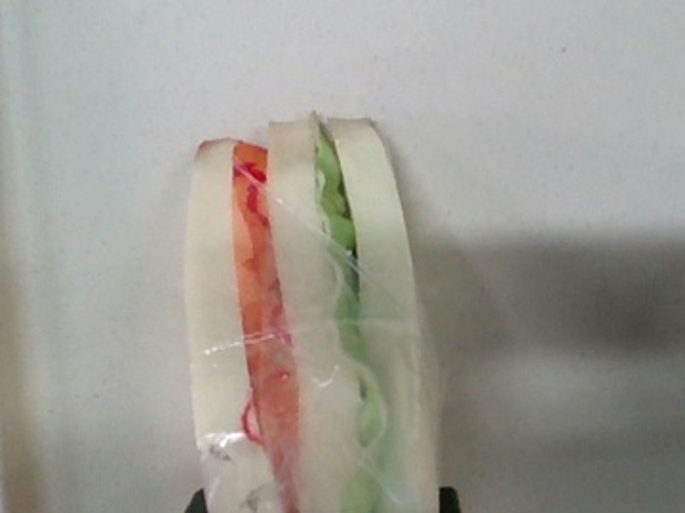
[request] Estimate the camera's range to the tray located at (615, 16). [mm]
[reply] 178 mm
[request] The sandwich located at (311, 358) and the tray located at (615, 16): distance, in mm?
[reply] 114 mm
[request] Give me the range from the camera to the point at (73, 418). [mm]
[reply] 216 mm
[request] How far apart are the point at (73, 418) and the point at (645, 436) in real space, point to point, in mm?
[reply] 160 mm
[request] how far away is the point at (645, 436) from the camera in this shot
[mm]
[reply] 193 mm
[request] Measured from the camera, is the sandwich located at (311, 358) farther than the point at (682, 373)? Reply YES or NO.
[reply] NO
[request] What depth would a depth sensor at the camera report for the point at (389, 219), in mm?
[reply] 154 mm
